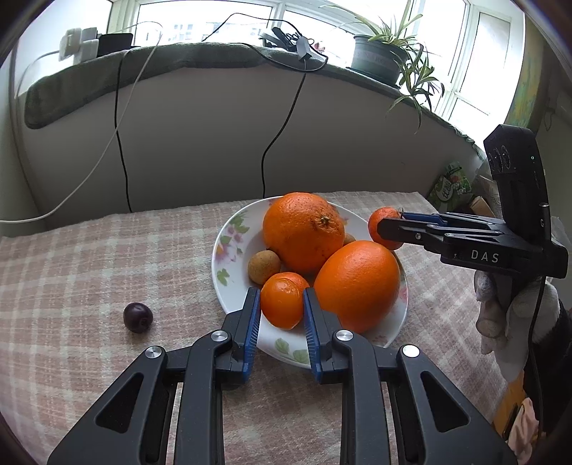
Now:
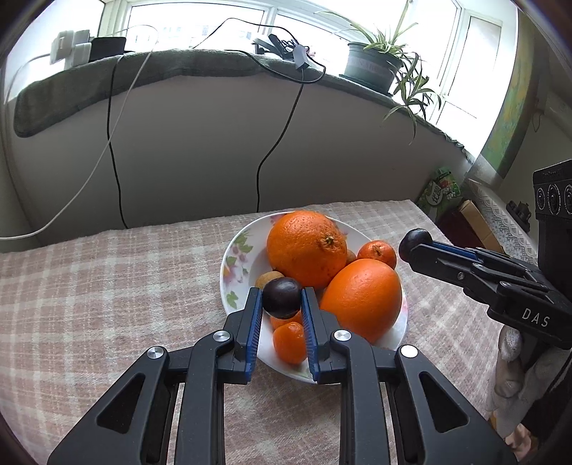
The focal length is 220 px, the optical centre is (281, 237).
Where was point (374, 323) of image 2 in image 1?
[367, 306]
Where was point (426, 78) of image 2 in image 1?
[431, 68]
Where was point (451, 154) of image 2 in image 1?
[461, 150]
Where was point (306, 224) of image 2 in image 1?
[301, 203]
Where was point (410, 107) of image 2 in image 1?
[415, 97]
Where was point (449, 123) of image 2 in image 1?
[461, 119]
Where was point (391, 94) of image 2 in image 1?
[398, 86]
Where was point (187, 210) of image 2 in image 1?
[193, 199]
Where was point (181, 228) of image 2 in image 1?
[182, 212]
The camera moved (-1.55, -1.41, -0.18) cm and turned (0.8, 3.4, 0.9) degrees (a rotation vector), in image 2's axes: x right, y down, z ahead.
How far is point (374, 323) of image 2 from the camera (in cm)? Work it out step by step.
In image 1: (367, 306)
Lens distortion: too large to triangulate
Depth ≈ 13.7 cm
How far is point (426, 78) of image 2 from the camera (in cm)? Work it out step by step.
In image 1: (431, 68)
Lens distortion: too large to triangulate
Depth ≈ 26.8 cm
